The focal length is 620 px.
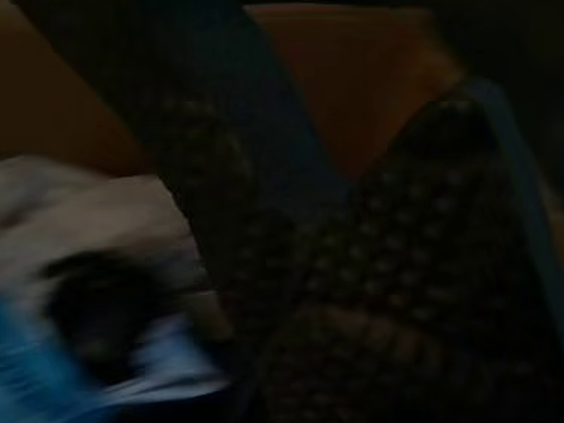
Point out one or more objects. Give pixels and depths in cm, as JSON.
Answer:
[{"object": "blue-and-white wrapper", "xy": [5, 392], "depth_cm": 32.4}]

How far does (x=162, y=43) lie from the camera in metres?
0.05

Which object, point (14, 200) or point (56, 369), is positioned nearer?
point (56, 369)

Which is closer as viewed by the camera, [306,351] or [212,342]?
[306,351]

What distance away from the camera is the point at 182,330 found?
323 mm

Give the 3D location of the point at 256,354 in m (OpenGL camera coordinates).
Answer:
(-0.003, -0.015, -0.062)

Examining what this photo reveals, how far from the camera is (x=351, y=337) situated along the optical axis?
0.06m

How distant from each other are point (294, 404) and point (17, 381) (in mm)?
312

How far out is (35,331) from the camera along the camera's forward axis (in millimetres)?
347

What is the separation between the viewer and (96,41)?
5.5 centimetres

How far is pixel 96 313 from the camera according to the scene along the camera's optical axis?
0.35m

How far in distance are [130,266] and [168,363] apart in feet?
0.26

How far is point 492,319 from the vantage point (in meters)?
0.05

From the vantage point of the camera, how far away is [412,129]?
49 mm

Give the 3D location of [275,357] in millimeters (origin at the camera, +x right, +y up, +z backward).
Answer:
(-1, -15, -60)

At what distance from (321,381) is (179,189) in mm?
23

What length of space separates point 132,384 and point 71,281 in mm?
93

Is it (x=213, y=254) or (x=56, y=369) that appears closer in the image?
(x=213, y=254)
